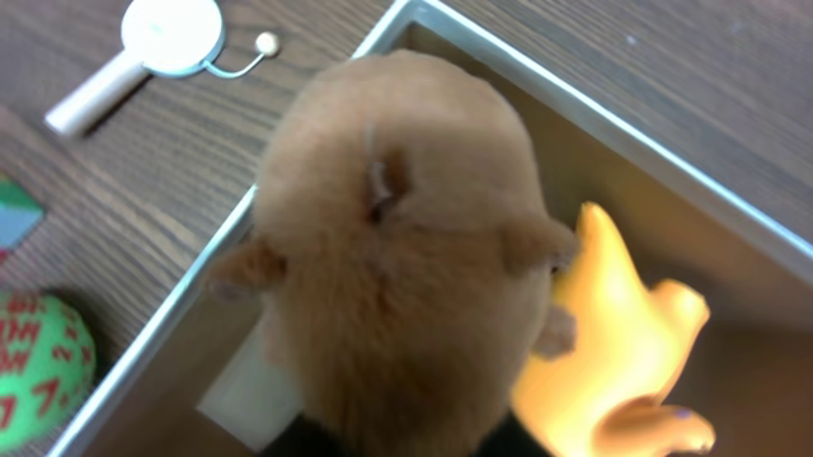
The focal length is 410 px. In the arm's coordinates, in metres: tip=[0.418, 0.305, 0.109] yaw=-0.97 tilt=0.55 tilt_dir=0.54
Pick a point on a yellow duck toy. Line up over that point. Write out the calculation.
Yellow duck toy: at (591, 394)
Spot straight below the gripper: (401, 378)
Error right in the image ≈ 0.069 m
Error up in the image ≈ -0.017 m
Image right, in the arm's axes = (cos(yaw), sin(yaw)) = (cos(-0.97), sin(-0.97)) = (0.565, -0.825)
Image up, in the arm's axes = (-sin(yaw), cos(yaw)) = (0.825, 0.565)
Move = error right × image right + error up × image up = 0.069 × (0.565, -0.825) + (-0.017) × (0.825, 0.565) = (0.025, -0.067) m
Goal = tip + move = (0.418, 0.305) + (0.025, -0.067) = (0.443, 0.238) m
Length of the move = √(0.025² + (-0.067)²) = 0.072 m
Lined up already (within 0.02 m)? 0.072 ≥ 0.02, so no
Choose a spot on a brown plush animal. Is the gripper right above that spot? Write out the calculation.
Brown plush animal: at (404, 248)
Spot straight below the gripper: (401, 378)
Error right in the image ≈ -0.001 m
Error up in the image ≈ 0.029 m
Image right, in the arm's axes = (cos(yaw), sin(yaw)) = (cos(-0.97), sin(-0.97)) = (0.565, -0.825)
Image up, in the arm's axes = (-sin(yaw), cos(yaw)) = (0.825, 0.565)
Move = error right × image right + error up × image up = -0.001 × (0.565, -0.825) + 0.029 × (0.825, 0.565) = (0.023, 0.017) m
Goal = tip + move = (0.418, 0.305) + (0.023, 0.017) = (0.441, 0.322) m
Length of the move = √(0.023² + 0.017²) = 0.029 m
Lined up (within 0.02 m)? 0.029 ≥ 0.02, so no
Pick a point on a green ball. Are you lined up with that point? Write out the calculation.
Green ball: at (46, 342)
Spot straight below the gripper: (401, 378)
Error right in the image ≈ -0.146 m
Error up in the image ≈ -0.004 m
Image right, in the arm's axes = (cos(yaw), sin(yaw)) = (cos(-0.97), sin(-0.97)) = (0.565, -0.825)
Image up, in the arm's axes = (-sin(yaw), cos(yaw)) = (0.825, 0.565)
Move = error right × image right + error up × image up = -0.146 × (0.565, -0.825) + (-0.004) × (0.825, 0.565) = (-0.086, 0.118) m
Goal = tip + move = (0.418, 0.305) + (-0.086, 0.118) = (0.332, 0.423) m
Length of the move = √((-0.086)² + 0.118²) = 0.146 m
Lined up (within 0.02 m)? 0.146 ≥ 0.02, so no
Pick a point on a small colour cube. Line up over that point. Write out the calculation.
Small colour cube: at (20, 211)
Spot straight below the gripper: (401, 378)
Error right in the image ≈ -0.185 m
Error up in the image ≈ 0.054 m
Image right, in the arm's axes = (cos(yaw), sin(yaw)) = (cos(-0.97), sin(-0.97)) = (0.565, -0.825)
Image up, in the arm's axes = (-sin(yaw), cos(yaw)) = (0.825, 0.565)
Move = error right × image right + error up × image up = -0.185 × (0.565, -0.825) + 0.054 × (0.825, 0.565) = (-0.060, 0.183) m
Goal = tip + move = (0.418, 0.305) + (-0.060, 0.183) = (0.358, 0.488) m
Length of the move = √((-0.060)² + 0.183²) = 0.193 m
Lined up already (within 0.02 m)? 0.193 ≥ 0.02, so no
